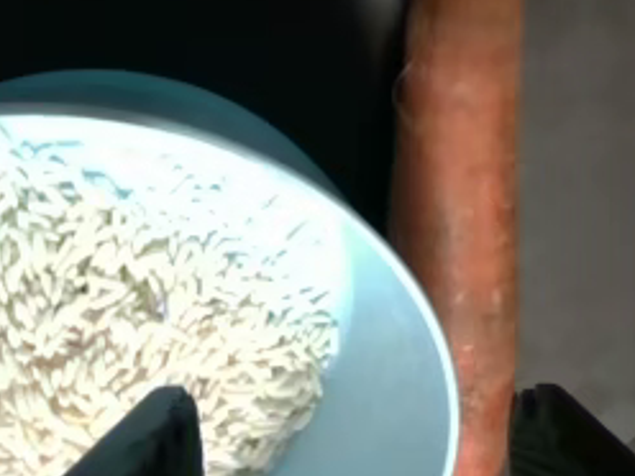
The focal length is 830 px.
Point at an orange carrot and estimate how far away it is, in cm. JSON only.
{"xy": [462, 78], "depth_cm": 13.9}
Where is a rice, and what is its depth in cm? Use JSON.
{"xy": [57, 290], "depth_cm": 15.2}
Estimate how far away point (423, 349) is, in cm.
13.3
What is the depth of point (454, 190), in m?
0.144
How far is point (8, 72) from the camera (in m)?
0.149
